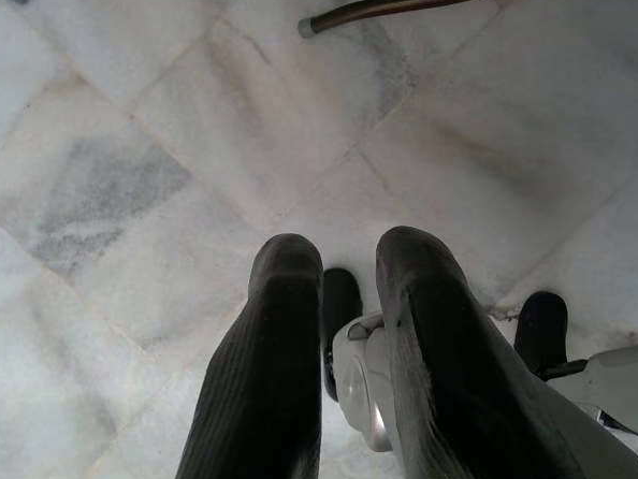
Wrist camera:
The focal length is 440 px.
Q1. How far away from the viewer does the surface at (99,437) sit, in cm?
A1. 66.2

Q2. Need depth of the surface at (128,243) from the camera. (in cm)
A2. 65.4

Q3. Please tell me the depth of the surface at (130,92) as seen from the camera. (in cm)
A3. 64.7

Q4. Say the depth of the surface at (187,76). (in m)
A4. 0.648

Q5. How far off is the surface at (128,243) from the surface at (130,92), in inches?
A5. 8.9

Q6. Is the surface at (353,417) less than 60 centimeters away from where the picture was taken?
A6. Yes

